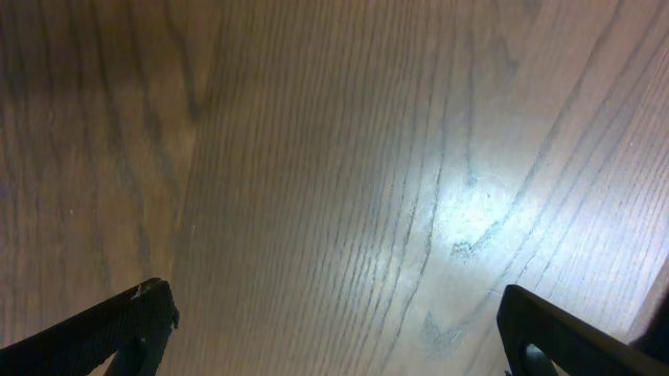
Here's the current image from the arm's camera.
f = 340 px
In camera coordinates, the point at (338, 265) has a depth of 22.9 cm.
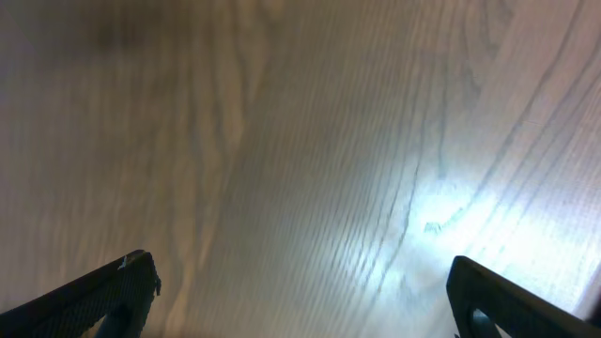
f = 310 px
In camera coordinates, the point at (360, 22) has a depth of 24.1 cm.
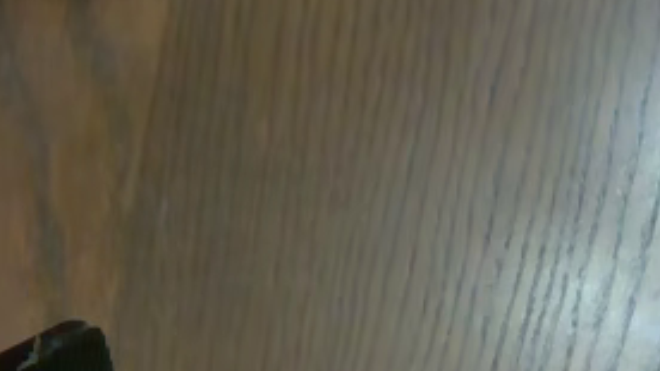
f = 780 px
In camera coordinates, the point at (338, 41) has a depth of 20.5 cm.
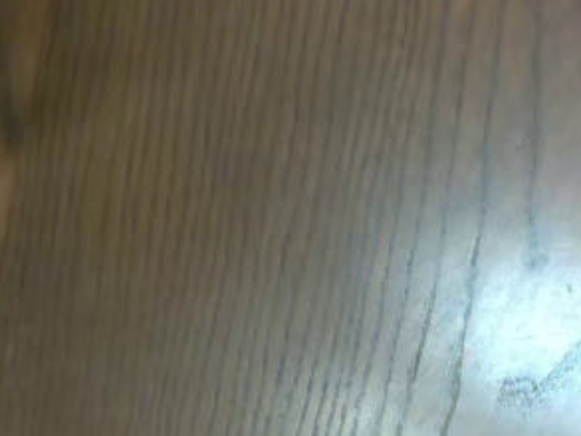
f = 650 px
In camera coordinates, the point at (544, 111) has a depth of 21.9 cm.
